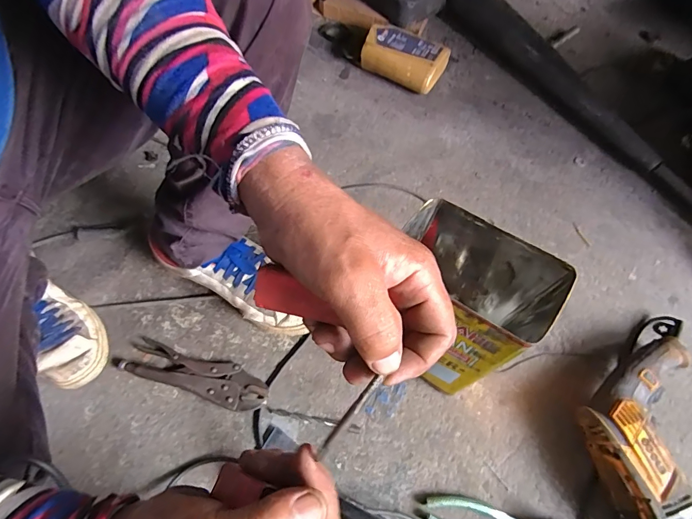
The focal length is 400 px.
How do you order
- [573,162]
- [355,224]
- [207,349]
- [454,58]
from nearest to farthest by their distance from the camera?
[355,224] → [207,349] → [573,162] → [454,58]

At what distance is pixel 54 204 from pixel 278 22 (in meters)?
0.61

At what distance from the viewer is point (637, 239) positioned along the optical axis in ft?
2.41

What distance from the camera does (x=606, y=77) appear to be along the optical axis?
0.95 m

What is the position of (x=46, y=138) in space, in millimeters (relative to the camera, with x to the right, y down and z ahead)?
(-268, -108, 356)

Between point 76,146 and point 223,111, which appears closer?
point 223,111

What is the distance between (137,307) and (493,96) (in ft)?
2.75

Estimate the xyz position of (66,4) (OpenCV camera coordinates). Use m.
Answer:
(-0.159, -0.145, 0.226)

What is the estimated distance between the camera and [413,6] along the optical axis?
0.92 m

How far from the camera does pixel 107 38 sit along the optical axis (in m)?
0.23

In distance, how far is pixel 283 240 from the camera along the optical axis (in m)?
0.20

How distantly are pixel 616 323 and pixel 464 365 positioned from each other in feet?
1.18

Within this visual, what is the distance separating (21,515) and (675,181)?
39.58 inches

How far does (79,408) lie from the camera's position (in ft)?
1.84

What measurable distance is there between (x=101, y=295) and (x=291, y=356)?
0.32 meters

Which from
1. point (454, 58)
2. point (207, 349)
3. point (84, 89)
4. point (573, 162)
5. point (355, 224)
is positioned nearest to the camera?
point (355, 224)

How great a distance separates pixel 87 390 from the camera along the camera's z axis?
0.57m

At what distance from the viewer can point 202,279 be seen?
0.58 meters

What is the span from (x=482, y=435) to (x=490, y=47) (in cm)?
86.8

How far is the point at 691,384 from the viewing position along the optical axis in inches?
24.45

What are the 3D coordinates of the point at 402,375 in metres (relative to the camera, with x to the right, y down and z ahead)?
(0.030, 0.061, 0.211)

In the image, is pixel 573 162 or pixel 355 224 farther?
pixel 573 162

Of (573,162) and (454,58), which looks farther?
(454,58)
